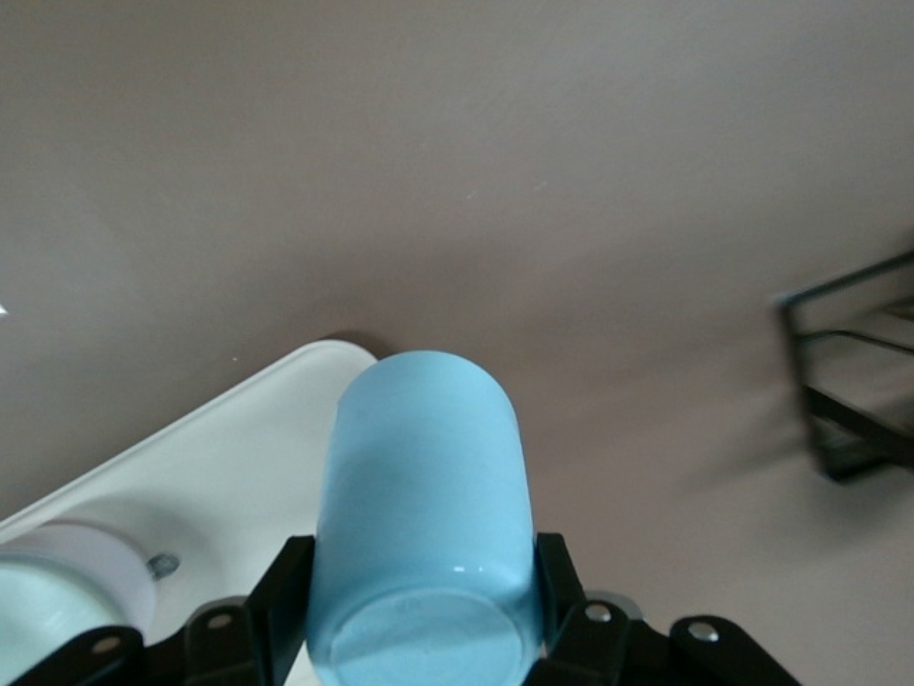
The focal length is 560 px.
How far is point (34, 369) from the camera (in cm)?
32.1
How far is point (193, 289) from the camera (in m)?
0.313
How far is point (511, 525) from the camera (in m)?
0.136
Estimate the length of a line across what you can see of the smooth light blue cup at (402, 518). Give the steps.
Actual size ≈ 5.4 cm
Opposite edges: (319, 518), (530, 518)
Size in pixels = 530 - 319 = 211 px
